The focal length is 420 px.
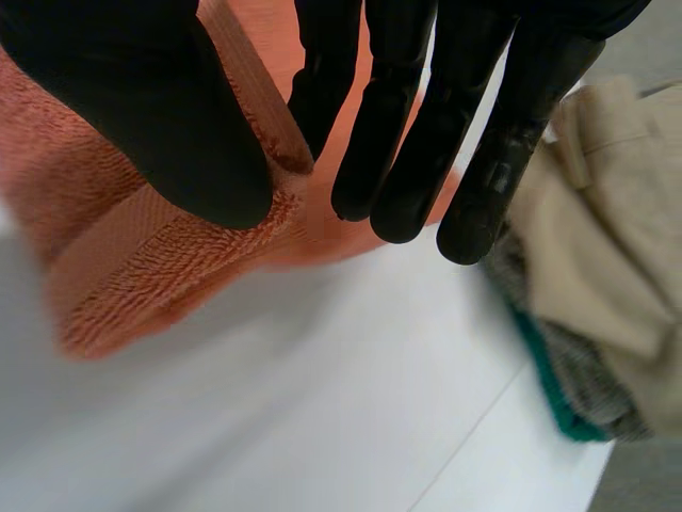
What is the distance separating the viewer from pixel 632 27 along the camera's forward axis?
571 millimetres

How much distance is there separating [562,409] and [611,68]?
0.528 m

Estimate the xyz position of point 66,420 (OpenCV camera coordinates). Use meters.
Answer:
(-0.101, 0.063, 0.155)

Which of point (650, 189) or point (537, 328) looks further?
point (537, 328)

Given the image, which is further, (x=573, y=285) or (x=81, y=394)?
(x=573, y=285)

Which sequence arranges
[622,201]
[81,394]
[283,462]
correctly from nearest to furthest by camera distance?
1. [81,394]
2. [283,462]
3. [622,201]

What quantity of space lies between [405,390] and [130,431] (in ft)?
0.486

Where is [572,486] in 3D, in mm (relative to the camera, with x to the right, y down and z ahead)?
(181, 180, 319)

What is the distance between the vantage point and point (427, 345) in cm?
26.7

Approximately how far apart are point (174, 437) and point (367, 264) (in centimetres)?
13.7

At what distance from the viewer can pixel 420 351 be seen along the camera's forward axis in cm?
26.2

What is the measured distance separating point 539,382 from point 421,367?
0.128 meters

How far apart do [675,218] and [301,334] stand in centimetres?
20.9

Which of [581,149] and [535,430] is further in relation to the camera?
[535,430]

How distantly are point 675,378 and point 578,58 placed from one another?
8.72 inches

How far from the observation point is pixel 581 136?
25.3cm

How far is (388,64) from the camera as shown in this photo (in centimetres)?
13.0

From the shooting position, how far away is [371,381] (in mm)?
236

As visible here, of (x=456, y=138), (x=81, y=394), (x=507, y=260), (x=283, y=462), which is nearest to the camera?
(x=456, y=138)

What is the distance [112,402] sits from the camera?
6.45 inches

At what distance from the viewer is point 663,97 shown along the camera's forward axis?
27.6cm

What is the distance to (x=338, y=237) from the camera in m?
0.241

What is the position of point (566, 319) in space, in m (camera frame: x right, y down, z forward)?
(0.137, 0.040, 0.250)
